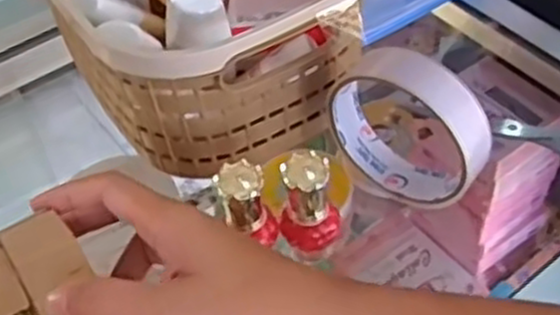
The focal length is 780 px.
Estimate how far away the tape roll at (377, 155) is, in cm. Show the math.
Edge pixels: (330, 125), (490, 125)
True size ≈ 8.2 cm
Apparent size = 490 - 330 = 160 px
Distance from the camera = focal length · true size / apparent size = 780 · 8.2 / 160 = 40.0 cm
